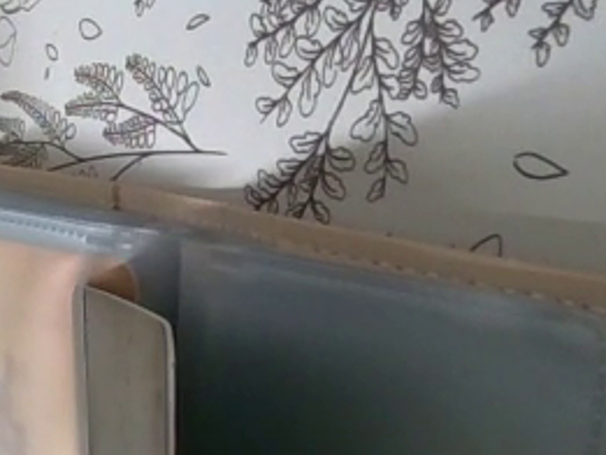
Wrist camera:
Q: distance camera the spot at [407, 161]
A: 11cm.
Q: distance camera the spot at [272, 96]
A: 12cm.
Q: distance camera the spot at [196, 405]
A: 12cm.
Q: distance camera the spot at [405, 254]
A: 11cm.
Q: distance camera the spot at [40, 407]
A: 13cm.
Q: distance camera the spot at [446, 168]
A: 10cm.
